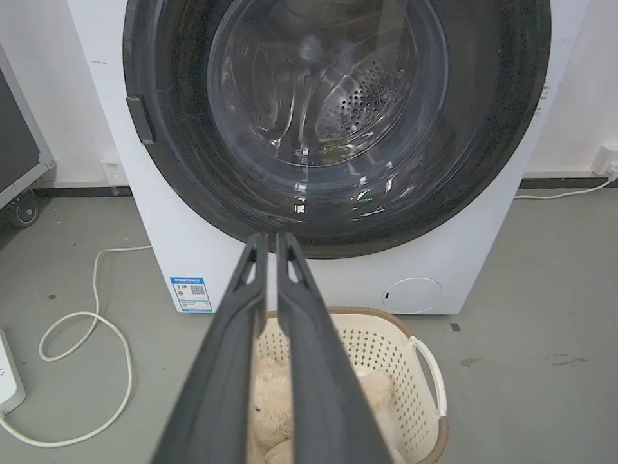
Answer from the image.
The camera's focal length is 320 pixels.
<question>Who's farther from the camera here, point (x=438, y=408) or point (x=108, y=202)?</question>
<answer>Point (x=108, y=202).</answer>
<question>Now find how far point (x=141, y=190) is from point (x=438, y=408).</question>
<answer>About 523 mm.</answer>
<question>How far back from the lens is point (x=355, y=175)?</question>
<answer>About 498 mm.</answer>
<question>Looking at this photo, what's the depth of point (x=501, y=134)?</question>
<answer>About 390 mm.</answer>
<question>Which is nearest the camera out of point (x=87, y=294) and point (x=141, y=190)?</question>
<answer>Point (x=141, y=190).</answer>
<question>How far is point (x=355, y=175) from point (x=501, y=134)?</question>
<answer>About 196 mm.</answer>
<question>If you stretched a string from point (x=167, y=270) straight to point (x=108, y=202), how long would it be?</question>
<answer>About 697 mm.</answer>
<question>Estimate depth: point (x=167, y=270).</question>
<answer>About 585 mm.</answer>
